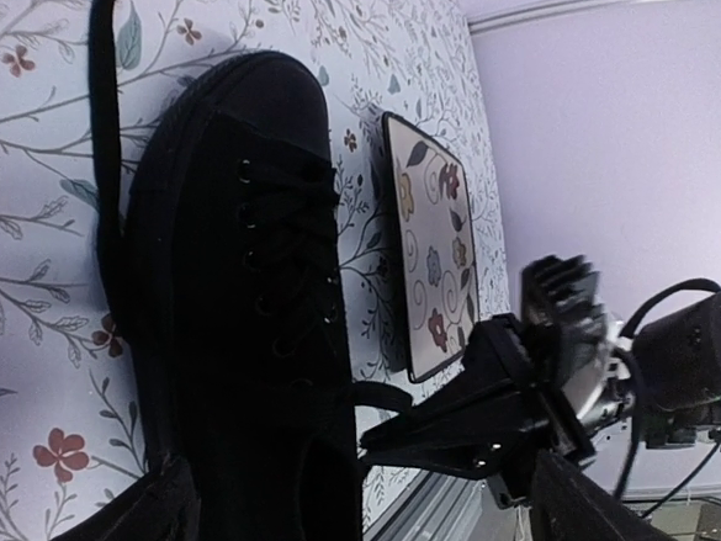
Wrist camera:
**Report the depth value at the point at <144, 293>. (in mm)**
125 millimetres.

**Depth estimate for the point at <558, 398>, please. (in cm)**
18.4 centimetres.

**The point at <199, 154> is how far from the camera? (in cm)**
12.9 centimetres.

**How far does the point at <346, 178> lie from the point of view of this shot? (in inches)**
11.0 inches.

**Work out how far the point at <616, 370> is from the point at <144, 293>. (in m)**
0.240 metres.

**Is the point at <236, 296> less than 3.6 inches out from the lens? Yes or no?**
No.

